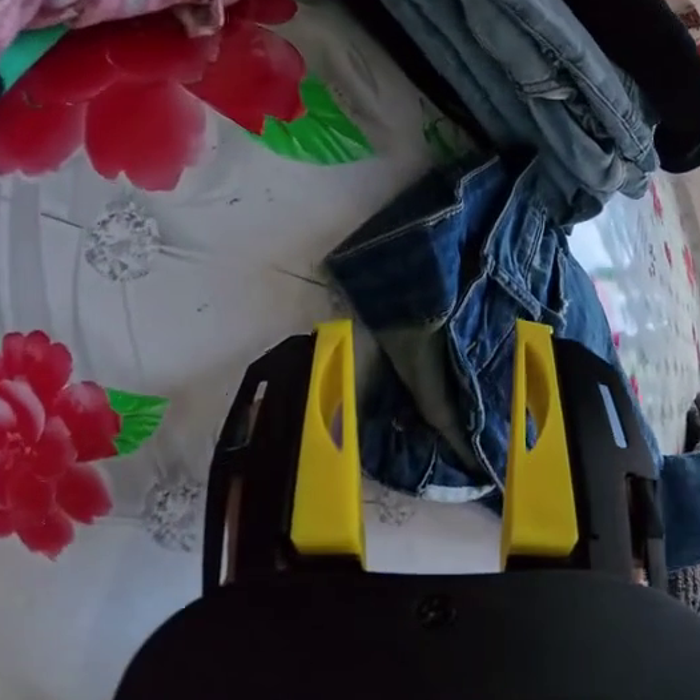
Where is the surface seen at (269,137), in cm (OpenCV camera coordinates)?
(-4.8, -11.2, 18.4)

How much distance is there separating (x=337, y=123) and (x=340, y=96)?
22 mm

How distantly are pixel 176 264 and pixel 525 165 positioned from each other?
0.838 feet

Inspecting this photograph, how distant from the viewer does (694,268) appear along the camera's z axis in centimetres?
116.8

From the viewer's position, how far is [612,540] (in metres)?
0.054

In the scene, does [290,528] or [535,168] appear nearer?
[290,528]

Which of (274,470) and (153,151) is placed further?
(153,151)

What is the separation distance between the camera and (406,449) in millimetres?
198

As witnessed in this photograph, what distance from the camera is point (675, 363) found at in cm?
72.9

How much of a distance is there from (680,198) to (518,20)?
172.7 cm

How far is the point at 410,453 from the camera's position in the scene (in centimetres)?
19.8

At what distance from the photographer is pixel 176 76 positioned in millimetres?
154

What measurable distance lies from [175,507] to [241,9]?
0.269 metres

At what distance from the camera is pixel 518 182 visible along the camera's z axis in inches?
9.45

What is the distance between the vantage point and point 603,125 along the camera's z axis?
201 mm

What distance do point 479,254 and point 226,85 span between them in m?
0.174

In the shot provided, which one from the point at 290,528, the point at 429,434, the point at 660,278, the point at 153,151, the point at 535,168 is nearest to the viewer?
the point at 290,528

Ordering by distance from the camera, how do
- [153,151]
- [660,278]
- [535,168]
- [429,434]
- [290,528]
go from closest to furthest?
[290,528]
[153,151]
[429,434]
[535,168]
[660,278]

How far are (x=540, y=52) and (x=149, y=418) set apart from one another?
29.2 cm

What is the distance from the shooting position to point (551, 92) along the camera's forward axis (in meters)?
0.186

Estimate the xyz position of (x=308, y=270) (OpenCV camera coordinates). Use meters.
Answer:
(-0.023, -0.041, 0.196)

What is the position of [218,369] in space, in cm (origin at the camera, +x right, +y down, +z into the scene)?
(-6.0, 0.9, 16.9)

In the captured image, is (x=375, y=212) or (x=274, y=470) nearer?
(x=274, y=470)
